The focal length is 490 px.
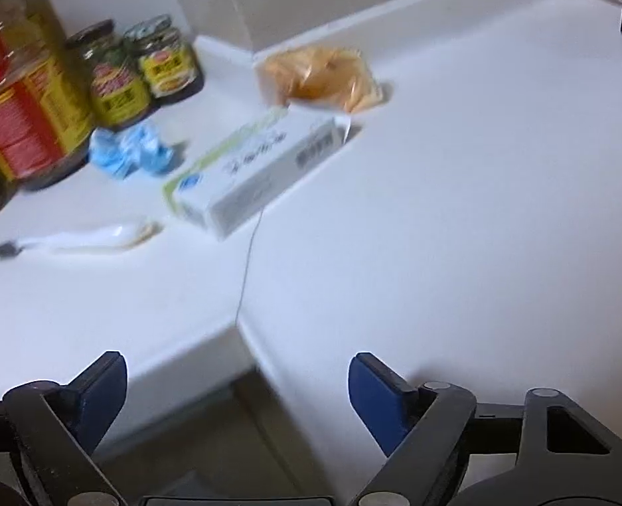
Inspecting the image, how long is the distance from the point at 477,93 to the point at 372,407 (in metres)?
0.333

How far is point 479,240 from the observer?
255 mm

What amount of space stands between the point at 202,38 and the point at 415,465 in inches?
22.57

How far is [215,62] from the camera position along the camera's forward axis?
504 millimetres

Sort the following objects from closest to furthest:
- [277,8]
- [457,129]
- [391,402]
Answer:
[391,402]
[457,129]
[277,8]

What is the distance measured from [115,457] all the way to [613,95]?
0.458 metres

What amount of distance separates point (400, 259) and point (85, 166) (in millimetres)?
383

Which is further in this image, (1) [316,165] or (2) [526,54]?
(2) [526,54]

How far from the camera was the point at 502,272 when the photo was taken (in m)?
0.235

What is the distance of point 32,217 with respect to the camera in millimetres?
434

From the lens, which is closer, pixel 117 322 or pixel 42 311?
pixel 117 322

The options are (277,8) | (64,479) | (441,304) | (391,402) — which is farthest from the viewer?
(277,8)

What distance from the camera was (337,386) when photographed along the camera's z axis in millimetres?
210

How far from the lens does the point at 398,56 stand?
1.521 feet

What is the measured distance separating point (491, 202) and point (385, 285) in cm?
8.6

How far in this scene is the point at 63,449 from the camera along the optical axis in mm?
67

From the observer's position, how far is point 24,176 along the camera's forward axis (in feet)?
1.520

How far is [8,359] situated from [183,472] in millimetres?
151

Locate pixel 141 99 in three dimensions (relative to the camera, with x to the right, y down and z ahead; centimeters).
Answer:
(-19.5, -18.0, 53.6)

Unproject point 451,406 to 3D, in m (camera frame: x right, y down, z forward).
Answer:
(0.027, 0.029, 0.089)

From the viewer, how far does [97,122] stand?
21.01 inches

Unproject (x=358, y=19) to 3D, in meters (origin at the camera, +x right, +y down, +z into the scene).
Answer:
(0.050, -0.218, 0.432)

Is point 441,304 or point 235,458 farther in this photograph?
point 235,458
